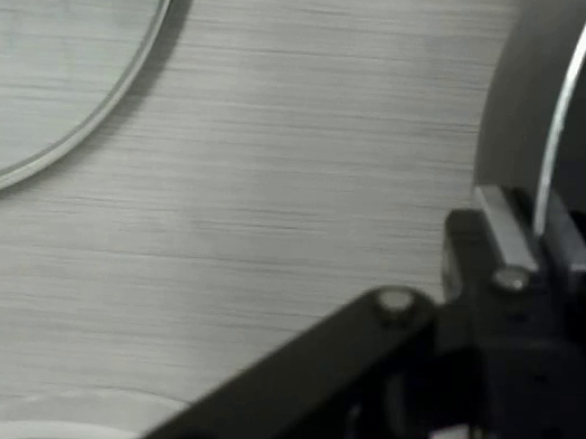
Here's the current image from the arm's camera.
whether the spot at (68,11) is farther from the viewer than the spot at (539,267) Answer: yep
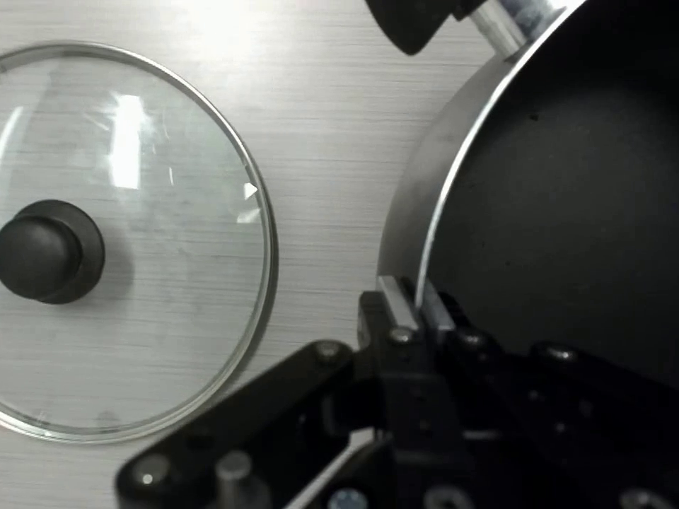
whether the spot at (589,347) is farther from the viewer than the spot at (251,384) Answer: yep
